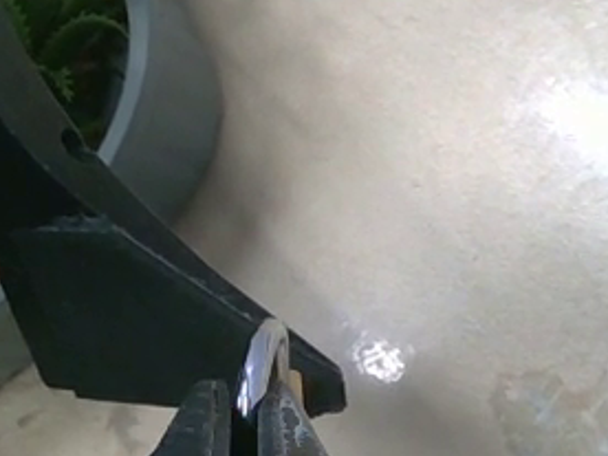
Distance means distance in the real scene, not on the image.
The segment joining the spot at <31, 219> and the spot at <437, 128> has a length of 146 mm.
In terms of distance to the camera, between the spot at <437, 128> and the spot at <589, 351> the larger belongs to the spot at <437, 128>.
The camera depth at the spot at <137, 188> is 296 mm.
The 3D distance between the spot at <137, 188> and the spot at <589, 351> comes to 154 mm.
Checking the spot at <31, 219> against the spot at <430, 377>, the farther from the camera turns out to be the spot at <430, 377>.
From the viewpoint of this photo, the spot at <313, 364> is 186 mm away.
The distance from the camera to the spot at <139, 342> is 192 mm.
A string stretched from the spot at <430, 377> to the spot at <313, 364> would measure 86 mm.
